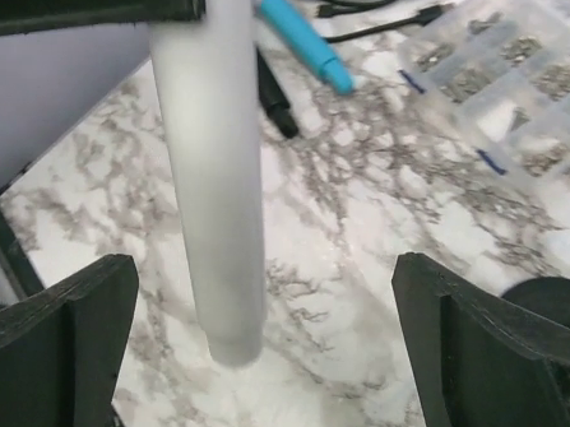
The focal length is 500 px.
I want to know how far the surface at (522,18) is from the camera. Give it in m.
0.517
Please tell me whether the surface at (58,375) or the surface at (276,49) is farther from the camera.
surface at (276,49)
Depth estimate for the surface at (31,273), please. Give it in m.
0.590
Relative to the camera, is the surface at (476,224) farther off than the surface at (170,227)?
No.
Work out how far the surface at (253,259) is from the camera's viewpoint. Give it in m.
0.194
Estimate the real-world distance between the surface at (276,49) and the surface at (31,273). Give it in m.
0.397
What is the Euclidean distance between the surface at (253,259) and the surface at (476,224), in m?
0.326
